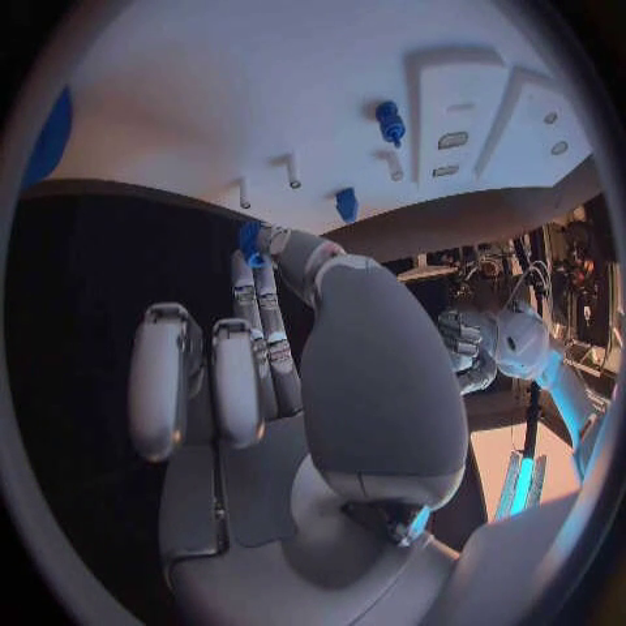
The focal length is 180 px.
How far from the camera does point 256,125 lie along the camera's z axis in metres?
0.07

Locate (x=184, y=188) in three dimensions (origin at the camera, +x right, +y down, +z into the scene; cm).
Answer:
(-9.5, -7.7, 10.1)

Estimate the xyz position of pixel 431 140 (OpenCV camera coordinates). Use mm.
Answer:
(82, -93, 78)

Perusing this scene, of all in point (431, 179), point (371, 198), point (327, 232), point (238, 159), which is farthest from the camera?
point (327, 232)

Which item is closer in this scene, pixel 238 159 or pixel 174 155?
pixel 174 155

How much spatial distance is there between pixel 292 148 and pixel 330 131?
0.086 ft

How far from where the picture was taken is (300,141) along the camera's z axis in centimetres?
9.1

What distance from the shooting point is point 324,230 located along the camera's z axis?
247 millimetres

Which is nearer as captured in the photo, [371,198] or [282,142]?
[282,142]

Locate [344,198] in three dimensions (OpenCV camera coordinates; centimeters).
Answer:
(3.5, -8.9, 15.4)

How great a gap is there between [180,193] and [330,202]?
0.476ft

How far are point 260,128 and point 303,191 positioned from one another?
7.5 cm

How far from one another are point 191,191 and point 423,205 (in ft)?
0.84

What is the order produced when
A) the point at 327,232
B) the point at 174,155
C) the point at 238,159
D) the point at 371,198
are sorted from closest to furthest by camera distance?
the point at 174,155
the point at 238,159
the point at 371,198
the point at 327,232

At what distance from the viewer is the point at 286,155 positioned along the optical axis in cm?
10.2

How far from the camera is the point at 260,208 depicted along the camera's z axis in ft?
0.53

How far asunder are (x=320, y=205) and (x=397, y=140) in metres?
0.11

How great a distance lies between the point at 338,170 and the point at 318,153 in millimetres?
27

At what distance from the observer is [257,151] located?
0.305ft

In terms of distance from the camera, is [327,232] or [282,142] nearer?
[282,142]

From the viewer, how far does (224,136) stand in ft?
0.24

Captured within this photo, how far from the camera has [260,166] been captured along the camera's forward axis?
0.11 meters

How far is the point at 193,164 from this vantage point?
0.08m
